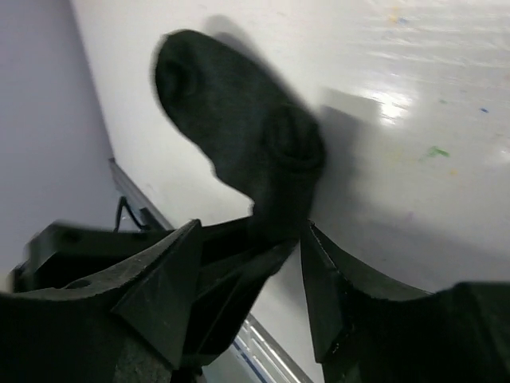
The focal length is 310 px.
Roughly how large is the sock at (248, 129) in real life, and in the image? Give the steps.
Actual span: about 13.7 cm
Edge pixels: (182, 31), (307, 215)
Span in pixels = sqrt((307 - 182)^2 + (215 - 31)^2) = 222 px
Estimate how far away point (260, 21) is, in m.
0.162
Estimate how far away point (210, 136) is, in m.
0.214
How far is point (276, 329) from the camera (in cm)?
27.5
